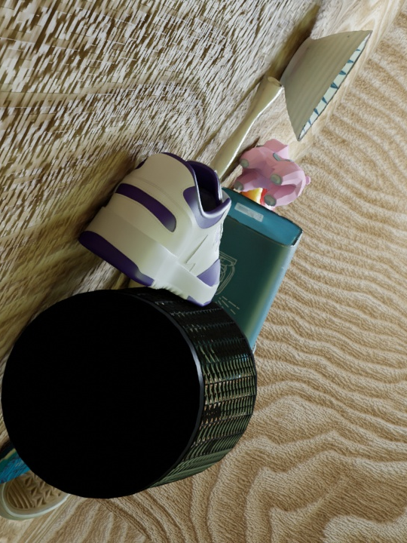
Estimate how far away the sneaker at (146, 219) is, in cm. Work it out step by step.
Edges: (79, 235), (218, 286)
True size parallel to the image plane ≈ 13.3 cm
Size in pixels = √((218 − 79)² + (286 − 235)²) = 148 px
Focal length ≈ 690 px
Distance = focal length × true size / size in pixels = 690 × 13.3 / 148 = 62.0 cm
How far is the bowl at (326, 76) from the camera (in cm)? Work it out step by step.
Edges: (370, 30), (299, 140)
True size parallel to the image plane ≈ 18.2 cm
Size in pixels = √((370 − 299)² + (140 − 30)²) = 131 px
Distance = focal length × true size / size in pixels = 690 × 18.2 / 131 = 95.9 cm
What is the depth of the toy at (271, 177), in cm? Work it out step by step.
Edges: (232, 186), (288, 147)
True size parallel to the image plane ≈ 11.1 cm
Size in pixels = √((288 − 232)² + (186 − 147)²) = 68 px
Distance = focal length × true size / size in pixels = 690 × 11.1 / 68 = 112.6 cm
